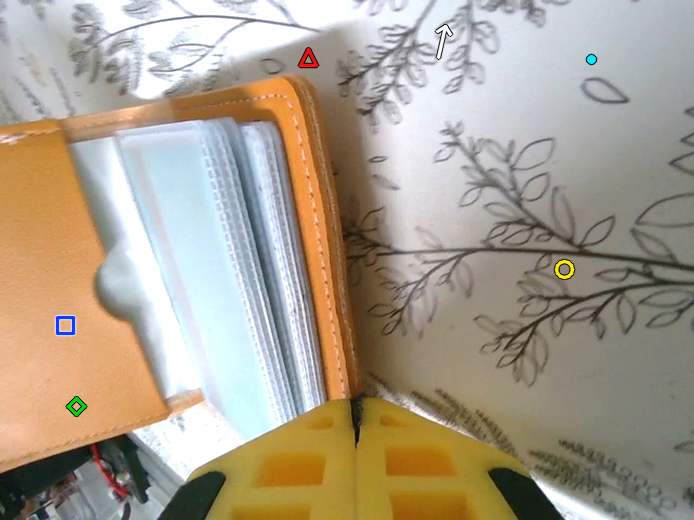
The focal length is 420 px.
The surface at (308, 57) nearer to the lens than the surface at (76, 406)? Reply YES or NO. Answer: YES
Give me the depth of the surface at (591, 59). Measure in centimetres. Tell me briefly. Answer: The depth is 5.3 cm.
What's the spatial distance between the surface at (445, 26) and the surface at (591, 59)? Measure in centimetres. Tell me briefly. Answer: About 2.1 cm.
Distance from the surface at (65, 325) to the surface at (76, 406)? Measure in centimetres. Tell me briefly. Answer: Somewhere around 3.4 cm.
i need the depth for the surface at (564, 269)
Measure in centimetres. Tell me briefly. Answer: That's 6.5 cm.
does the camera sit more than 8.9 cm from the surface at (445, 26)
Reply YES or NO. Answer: NO
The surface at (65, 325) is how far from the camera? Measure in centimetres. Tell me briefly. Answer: Around 12.7 cm.
